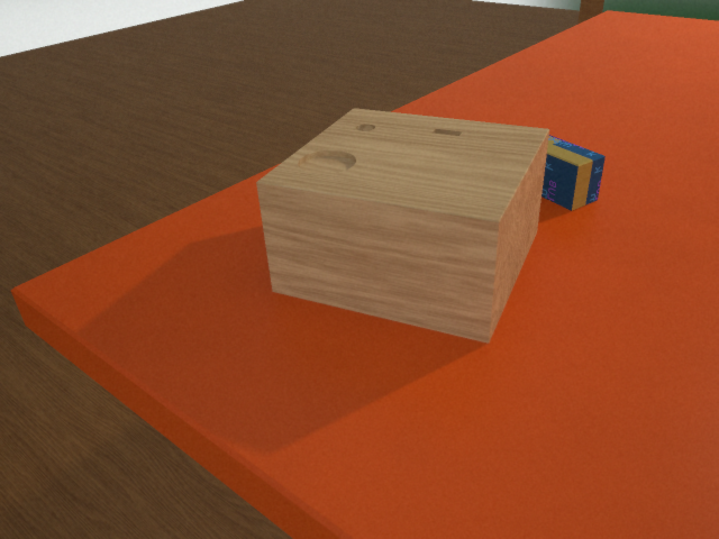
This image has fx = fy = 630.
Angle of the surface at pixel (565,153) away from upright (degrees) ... 89
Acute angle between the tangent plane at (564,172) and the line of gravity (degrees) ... 0
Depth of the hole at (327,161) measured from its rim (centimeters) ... 0.3
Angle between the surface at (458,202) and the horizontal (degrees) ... 0
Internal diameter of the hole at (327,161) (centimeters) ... 3.1
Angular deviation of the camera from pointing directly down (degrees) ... 57
